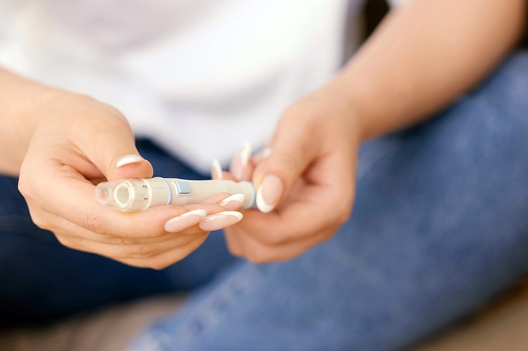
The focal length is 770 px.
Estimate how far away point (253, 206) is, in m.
0.553
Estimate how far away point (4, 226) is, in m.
0.671
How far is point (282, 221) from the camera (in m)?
0.565
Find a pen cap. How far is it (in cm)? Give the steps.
Pixel: (124, 194)
Opposite edges: (95, 193), (150, 196)
Size in pixels = √((150 − 95)² + (196 − 193)²) = 55 px
True size ≈ 3.1 cm
Depth = focal length × true size ÷ size in pixels = 770 × 3.1 ÷ 55 = 43.4 cm
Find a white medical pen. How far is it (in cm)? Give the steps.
Pixel: (166, 191)
Opposite edges: (95, 194), (253, 189)
Size in pixels = √((253 − 95)² + (194 − 189)²) = 158 px
True size ≈ 9.2 cm
Depth = focal length × true size ÷ size in pixels = 770 × 9.2 ÷ 158 = 44.8 cm
